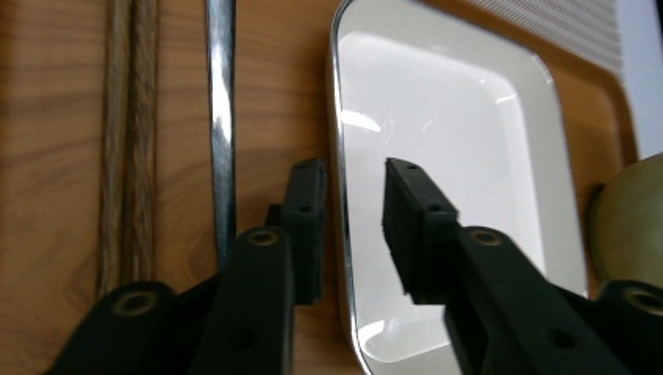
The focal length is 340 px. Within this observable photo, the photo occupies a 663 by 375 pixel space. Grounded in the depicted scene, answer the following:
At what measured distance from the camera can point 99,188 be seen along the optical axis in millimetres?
91

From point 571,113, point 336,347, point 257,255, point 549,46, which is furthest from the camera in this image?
point 571,113

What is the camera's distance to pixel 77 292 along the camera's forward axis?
0.086 meters

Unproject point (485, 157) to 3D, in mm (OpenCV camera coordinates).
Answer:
(80, -16, 175)

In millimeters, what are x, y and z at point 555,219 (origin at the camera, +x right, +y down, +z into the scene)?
(127, 18, 192)

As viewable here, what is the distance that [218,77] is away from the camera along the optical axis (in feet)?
0.366

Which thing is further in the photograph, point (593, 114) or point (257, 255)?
point (593, 114)

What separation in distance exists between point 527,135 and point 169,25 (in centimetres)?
18.8

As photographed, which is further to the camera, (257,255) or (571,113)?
(571,113)

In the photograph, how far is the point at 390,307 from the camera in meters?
0.124

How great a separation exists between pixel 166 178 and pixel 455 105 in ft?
0.449

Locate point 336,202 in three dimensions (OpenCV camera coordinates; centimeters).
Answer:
(0.2, 0.5, 10.8)

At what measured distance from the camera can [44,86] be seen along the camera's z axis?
0.088 m

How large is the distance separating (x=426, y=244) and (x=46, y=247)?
0.304 feet

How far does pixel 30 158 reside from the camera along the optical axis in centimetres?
8.4

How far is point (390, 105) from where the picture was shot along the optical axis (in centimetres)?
14.5

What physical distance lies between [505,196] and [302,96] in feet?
0.400

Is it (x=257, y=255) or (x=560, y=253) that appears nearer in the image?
(x=257, y=255)

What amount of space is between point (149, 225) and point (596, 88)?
32.2 centimetres

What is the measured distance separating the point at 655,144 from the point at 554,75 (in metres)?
0.196

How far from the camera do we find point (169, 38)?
105mm

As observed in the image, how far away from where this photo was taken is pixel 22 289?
8.1 cm

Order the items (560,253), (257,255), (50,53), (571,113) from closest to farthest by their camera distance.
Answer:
1. (257,255)
2. (50,53)
3. (560,253)
4. (571,113)
